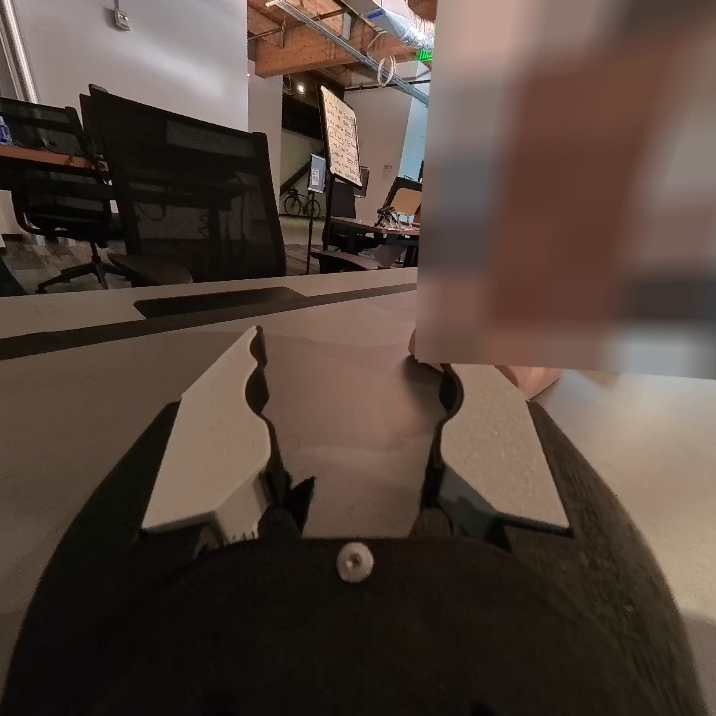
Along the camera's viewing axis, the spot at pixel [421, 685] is 3.8 cm out.
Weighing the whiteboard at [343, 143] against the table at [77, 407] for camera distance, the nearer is the table.
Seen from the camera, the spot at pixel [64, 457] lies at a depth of 19.1 cm.
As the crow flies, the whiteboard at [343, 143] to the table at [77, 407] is 140.1 cm.
